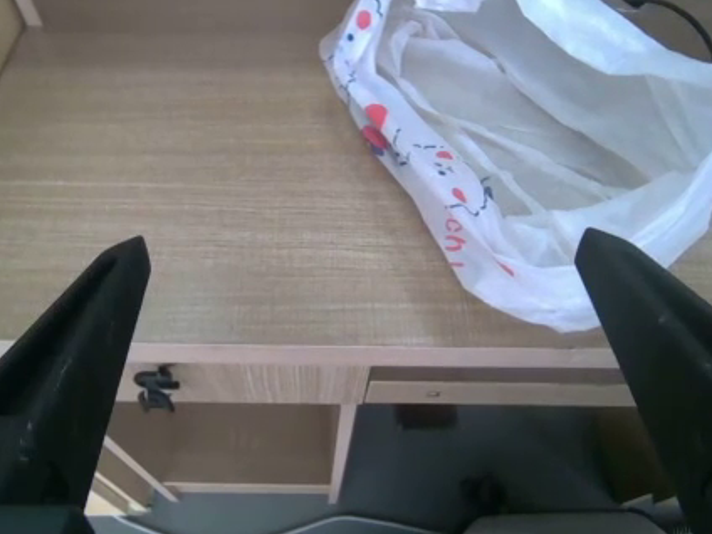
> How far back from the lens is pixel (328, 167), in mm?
417 mm
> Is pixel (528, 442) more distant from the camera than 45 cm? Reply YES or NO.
YES
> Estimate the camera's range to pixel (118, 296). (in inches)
4.1 in
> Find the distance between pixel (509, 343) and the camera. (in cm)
35.5 cm
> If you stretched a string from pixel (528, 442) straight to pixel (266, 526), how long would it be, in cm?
50.5 cm
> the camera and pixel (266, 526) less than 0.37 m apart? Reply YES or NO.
NO
